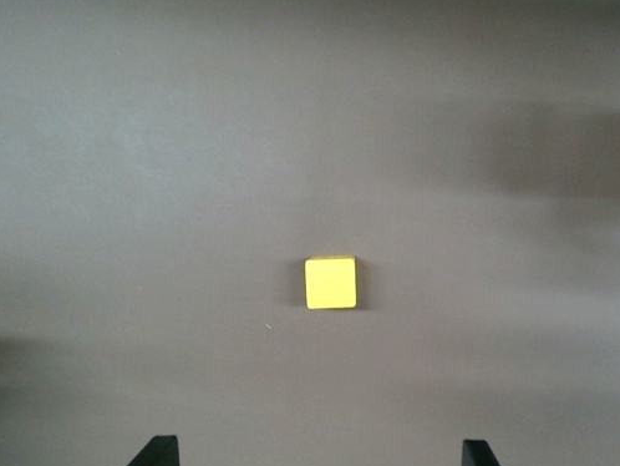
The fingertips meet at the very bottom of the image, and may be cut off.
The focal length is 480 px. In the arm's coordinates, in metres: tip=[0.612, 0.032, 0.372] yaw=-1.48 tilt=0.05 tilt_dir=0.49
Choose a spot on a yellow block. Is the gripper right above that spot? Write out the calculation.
Yellow block: at (330, 274)
Going straight down, the gripper lands at: (349, 304)
Gap right in the image ≈ -0.018 m
Gap up in the image ≈ 0.038 m
Image right, in the arm's axes = (cos(yaw), sin(yaw)) = (cos(-1.48), sin(-1.48)) = (0.091, -0.996)
Image up, in the arm's axes = (-sin(yaw), cos(yaw)) = (0.996, 0.091)
Move = gap right * image right + gap up * image up = -0.018 * (0.091, -0.996) + 0.038 * (0.996, 0.091) = (0.036, 0.021) m
Target = tip + move = (0.612, 0.032) + (0.036, 0.021) = (0.648, 0.053) m
Length of the move = sqrt(0.036^2 + 0.021^2) = 0.042 m
Lined up (within 0.02 m)? 0.042 >= 0.02, so no
